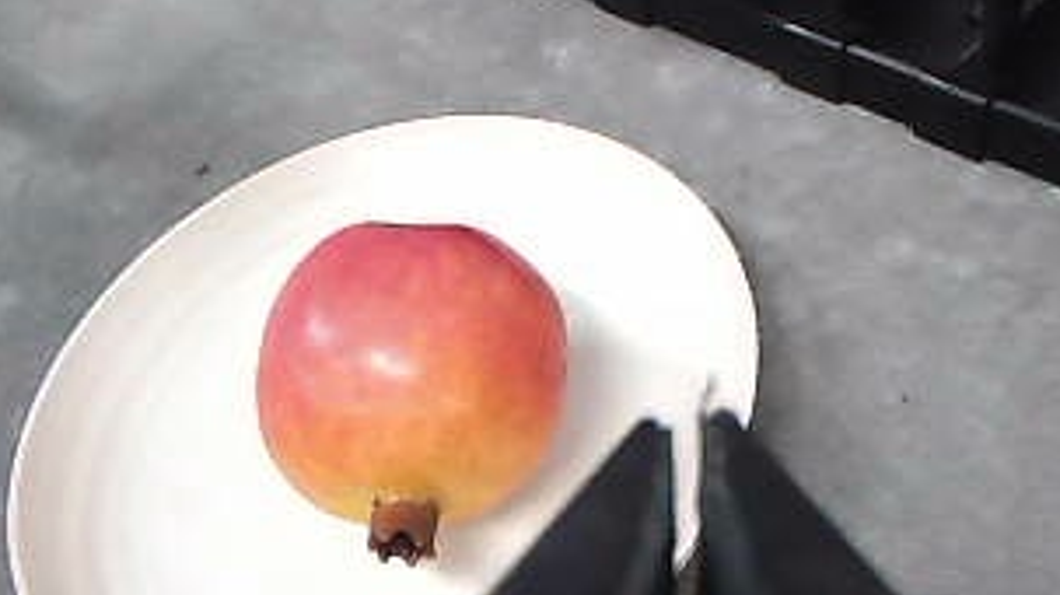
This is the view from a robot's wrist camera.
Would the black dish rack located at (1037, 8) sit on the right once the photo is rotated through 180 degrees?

No

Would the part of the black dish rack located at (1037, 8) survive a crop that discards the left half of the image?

Yes

